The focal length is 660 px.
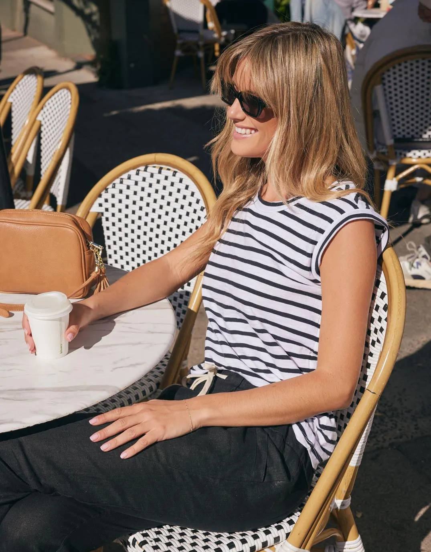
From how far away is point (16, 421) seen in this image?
135 centimetres

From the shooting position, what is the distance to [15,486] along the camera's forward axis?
1.42m

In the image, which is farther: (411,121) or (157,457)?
(411,121)

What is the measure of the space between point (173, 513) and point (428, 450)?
144 cm

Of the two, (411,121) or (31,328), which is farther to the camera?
(411,121)

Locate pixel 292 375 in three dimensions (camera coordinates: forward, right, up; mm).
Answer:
(1600, 187, -241)

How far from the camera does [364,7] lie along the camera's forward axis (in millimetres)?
6391

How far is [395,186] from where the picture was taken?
3.89 metres

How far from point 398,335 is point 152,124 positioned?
6.32 meters

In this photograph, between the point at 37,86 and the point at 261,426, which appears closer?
the point at 261,426

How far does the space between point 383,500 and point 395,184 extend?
6.93 feet

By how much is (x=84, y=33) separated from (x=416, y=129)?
8928 mm

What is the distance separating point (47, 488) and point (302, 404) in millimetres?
584

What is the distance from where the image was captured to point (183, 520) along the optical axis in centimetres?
146

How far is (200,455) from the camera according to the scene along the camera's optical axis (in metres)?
1.46

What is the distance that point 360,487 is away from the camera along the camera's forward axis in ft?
7.80

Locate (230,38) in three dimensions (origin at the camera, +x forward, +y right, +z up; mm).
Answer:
(9031, 208, 3234)

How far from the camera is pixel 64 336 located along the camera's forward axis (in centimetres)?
155

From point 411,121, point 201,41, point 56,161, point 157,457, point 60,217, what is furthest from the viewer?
point 201,41

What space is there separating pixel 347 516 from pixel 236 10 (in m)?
8.91

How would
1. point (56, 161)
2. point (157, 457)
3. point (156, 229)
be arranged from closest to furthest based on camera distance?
point (157, 457) < point (156, 229) < point (56, 161)

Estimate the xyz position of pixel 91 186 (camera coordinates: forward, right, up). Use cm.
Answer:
(549, -103, 74)

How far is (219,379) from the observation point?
171 cm
